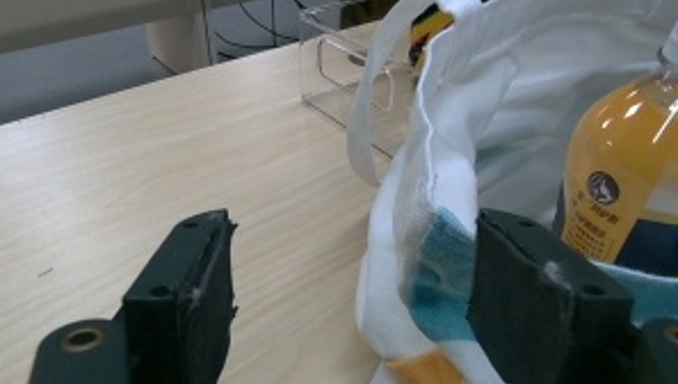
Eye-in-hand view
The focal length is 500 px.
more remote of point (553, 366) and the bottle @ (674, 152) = The bottle @ (674, 152)
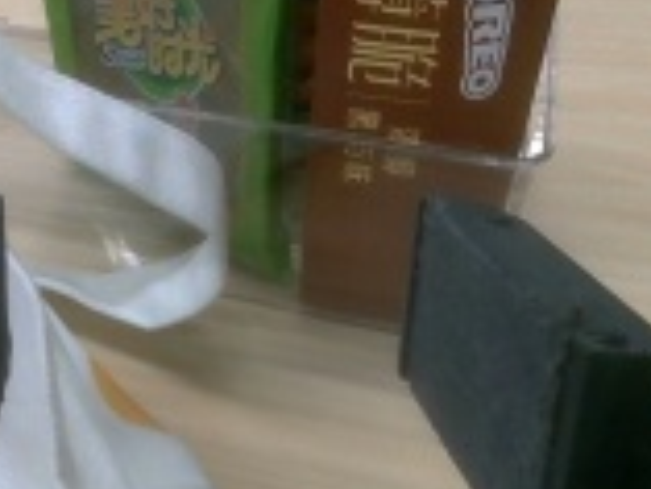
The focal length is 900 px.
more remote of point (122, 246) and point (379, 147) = Point (122, 246)
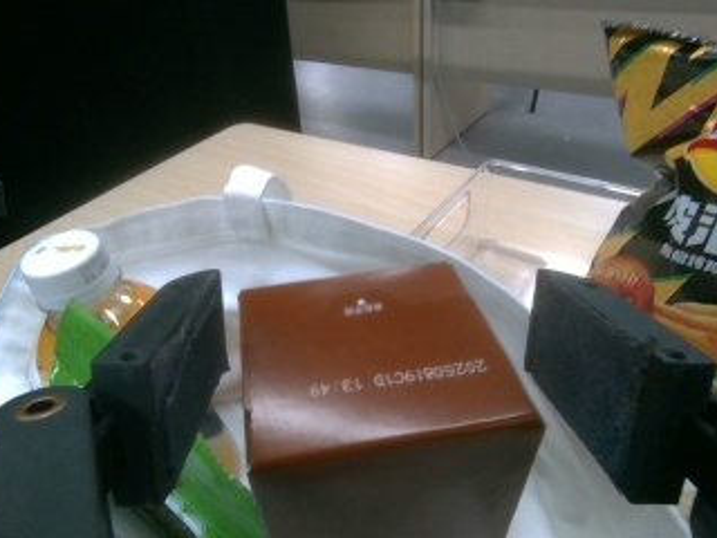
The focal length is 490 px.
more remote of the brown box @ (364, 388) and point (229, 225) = Point (229, 225)
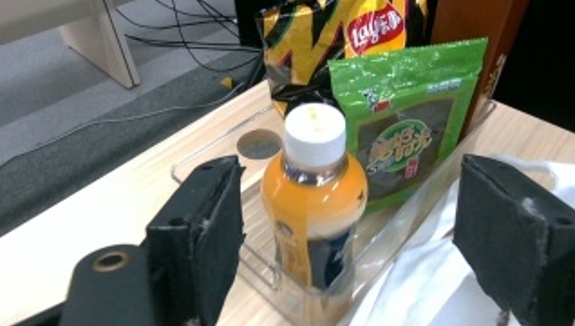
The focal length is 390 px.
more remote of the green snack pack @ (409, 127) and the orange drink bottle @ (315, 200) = The green snack pack
